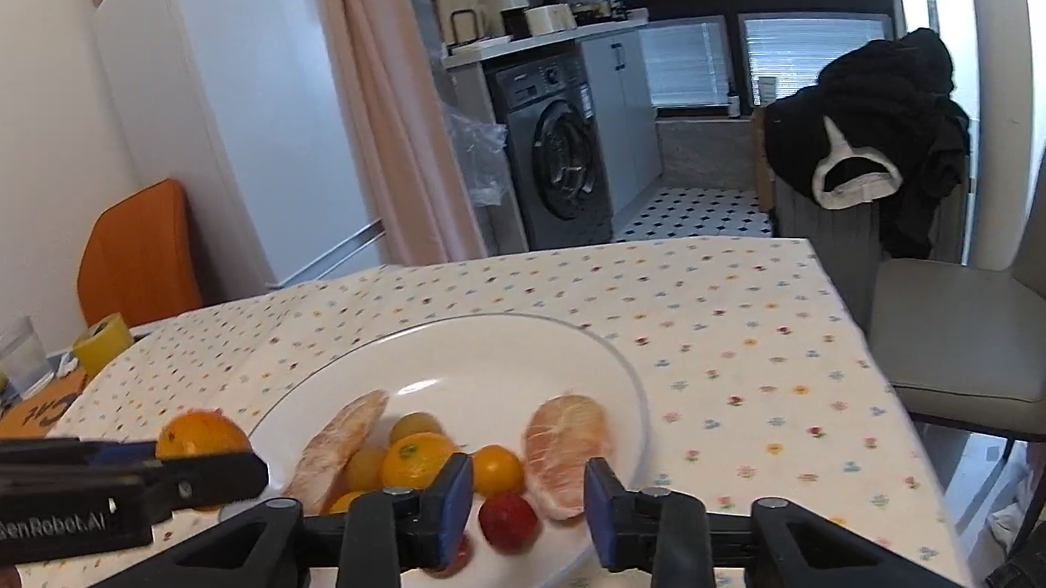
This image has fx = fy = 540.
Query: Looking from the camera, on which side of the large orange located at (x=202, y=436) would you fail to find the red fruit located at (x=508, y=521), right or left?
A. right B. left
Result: B.
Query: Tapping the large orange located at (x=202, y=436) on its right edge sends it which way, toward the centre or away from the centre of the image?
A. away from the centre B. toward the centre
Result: A.
